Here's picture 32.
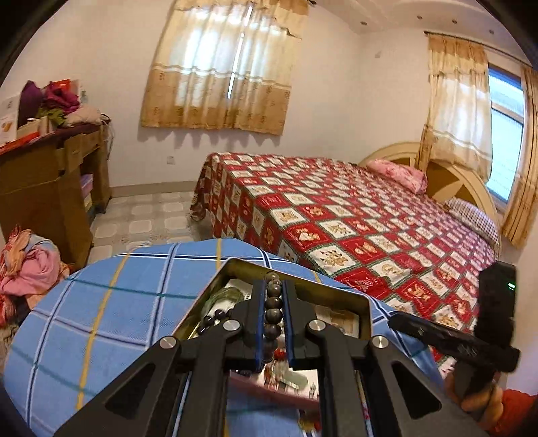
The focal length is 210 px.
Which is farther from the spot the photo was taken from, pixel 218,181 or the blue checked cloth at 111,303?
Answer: pixel 218,181
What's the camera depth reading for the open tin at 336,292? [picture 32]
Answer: ~0.25 metres
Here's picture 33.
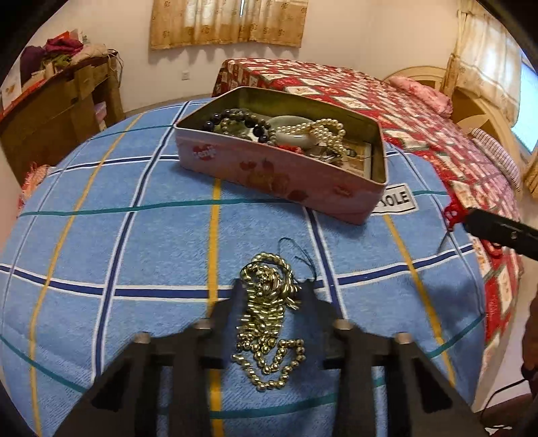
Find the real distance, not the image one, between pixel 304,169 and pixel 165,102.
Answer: ~2.19 metres
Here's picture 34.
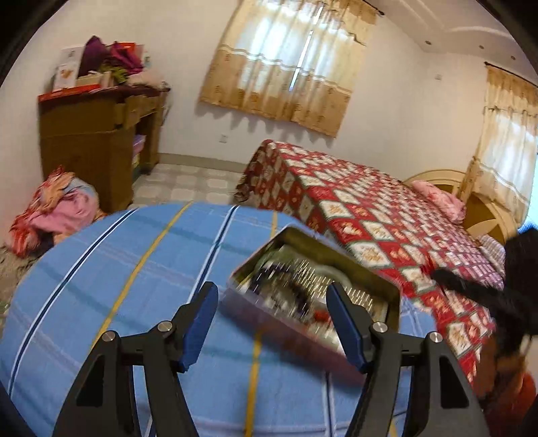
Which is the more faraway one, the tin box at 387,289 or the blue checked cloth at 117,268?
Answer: the tin box
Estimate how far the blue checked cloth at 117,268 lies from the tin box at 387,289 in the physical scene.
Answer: ~0.37 metres
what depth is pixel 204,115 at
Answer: ~1.72 metres
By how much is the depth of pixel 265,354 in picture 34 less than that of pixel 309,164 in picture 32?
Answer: 1.17 metres
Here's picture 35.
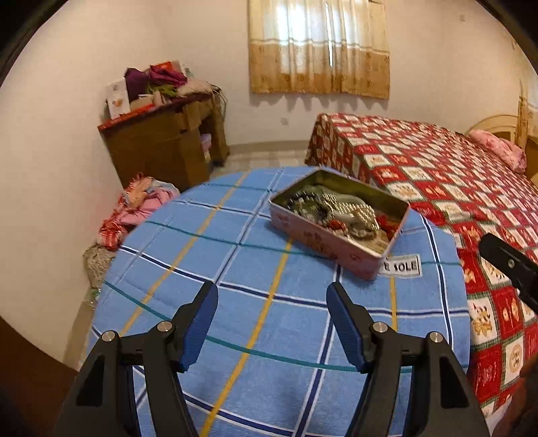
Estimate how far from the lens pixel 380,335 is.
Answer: ~0.07 metres
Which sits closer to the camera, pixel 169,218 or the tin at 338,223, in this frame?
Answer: the tin at 338,223
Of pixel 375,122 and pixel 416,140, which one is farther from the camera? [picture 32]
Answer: pixel 375,122
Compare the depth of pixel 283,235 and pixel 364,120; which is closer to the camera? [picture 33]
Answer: pixel 283,235
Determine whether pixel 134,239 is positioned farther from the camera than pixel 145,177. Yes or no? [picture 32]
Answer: no
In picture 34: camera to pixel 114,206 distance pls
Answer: ~0.91 metres
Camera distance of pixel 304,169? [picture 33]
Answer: ~0.15 metres
